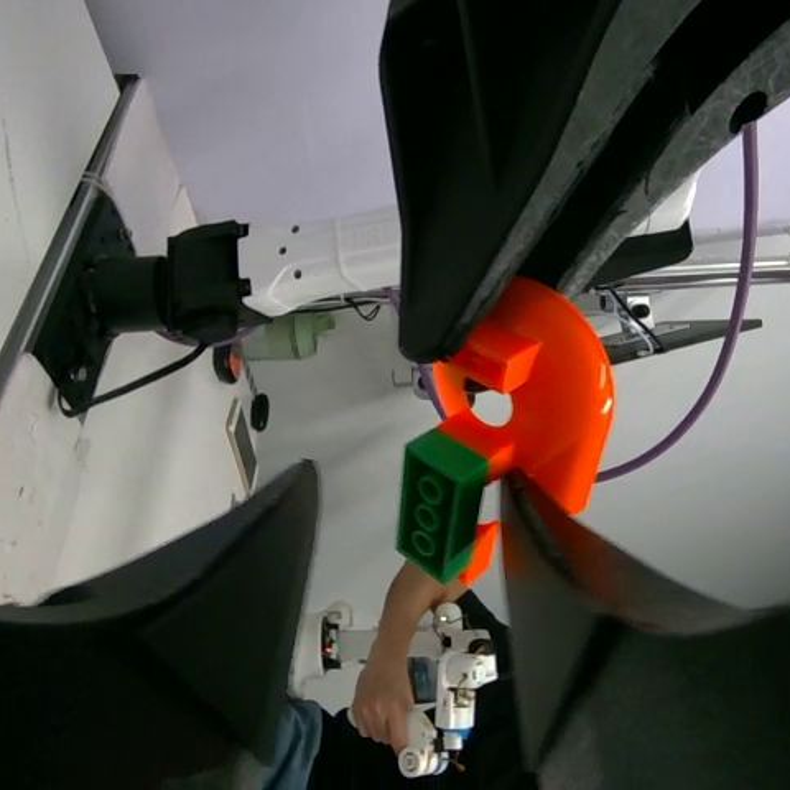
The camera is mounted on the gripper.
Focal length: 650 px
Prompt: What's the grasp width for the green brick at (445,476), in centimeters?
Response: 1.7 centimeters

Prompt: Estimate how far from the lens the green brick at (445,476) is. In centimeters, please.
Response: 12.8 centimeters

